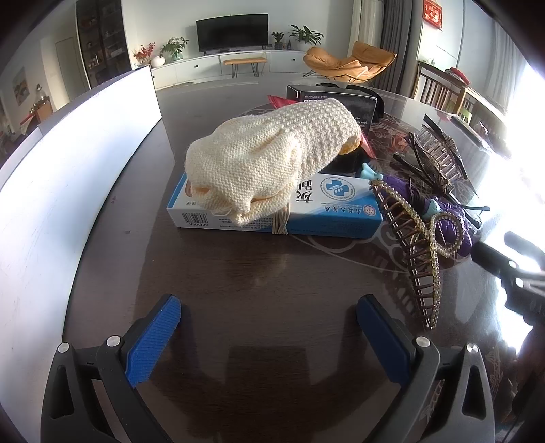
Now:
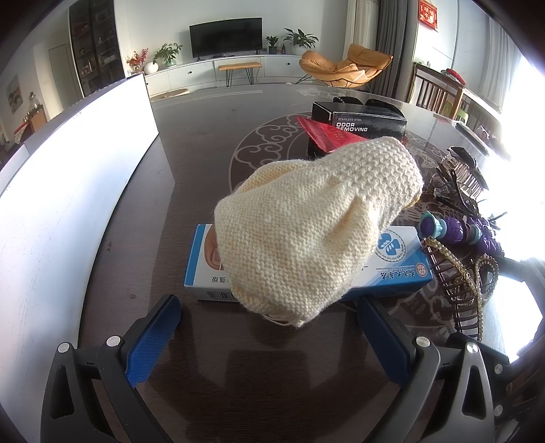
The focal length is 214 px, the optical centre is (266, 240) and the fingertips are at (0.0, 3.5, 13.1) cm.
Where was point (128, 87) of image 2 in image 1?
[134, 78]
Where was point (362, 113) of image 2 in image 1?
[329, 91]
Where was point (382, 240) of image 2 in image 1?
[331, 184]
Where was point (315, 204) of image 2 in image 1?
[247, 132]
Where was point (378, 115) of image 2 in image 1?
[346, 93]
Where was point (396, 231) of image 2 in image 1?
[347, 179]
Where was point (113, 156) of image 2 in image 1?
[116, 135]
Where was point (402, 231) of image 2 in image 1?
[354, 181]
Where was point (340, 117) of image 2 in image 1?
[306, 95]
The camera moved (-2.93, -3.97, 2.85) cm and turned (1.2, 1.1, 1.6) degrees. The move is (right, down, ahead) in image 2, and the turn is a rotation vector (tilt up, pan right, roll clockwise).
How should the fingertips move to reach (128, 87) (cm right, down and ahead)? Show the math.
Match in image 1: (134, 78)
Lens distortion: too large to triangulate
Depth ≈ 16.1 cm
Right of the camera ≈ -16.1 cm
Down from the camera ≈ -17.9 cm
Offset = (right, down, depth) − fingertips = (-16.1, -17.9, 16.1) − (0.0, 3.5, 13.1) = (-16.1, -21.4, 3.0) cm
Between the fingers? no
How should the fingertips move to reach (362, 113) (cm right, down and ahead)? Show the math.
Match in image 1: (329, 91)
Lens distortion: too large to triangulate
Depth ≈ 15.6 cm
Right of the camera ≈ 8.7 cm
Down from the camera ≈ -11.7 cm
Offset = (right, down, depth) − fingertips = (8.7, -11.7, 15.6) − (0.0, 3.5, 13.1) = (8.7, -15.2, 2.5) cm
Between the fingers? no
